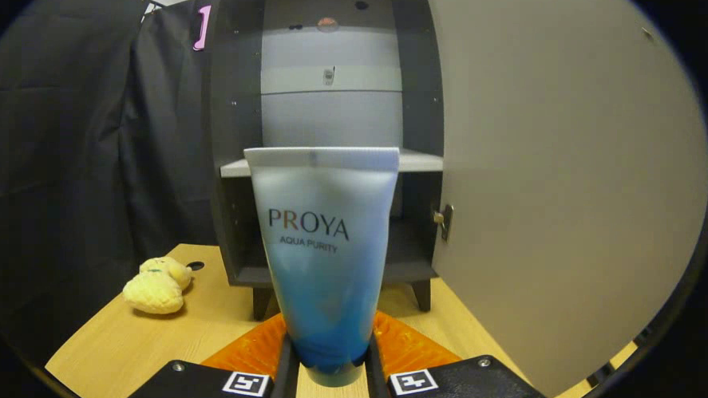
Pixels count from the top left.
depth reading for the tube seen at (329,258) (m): 0.076
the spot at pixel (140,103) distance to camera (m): 0.673
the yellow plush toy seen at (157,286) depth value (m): 0.369
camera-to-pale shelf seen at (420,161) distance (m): 0.355
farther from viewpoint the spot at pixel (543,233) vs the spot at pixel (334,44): spot at pixel (334,44)
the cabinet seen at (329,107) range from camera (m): 0.574
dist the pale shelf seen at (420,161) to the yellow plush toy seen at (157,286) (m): 0.530
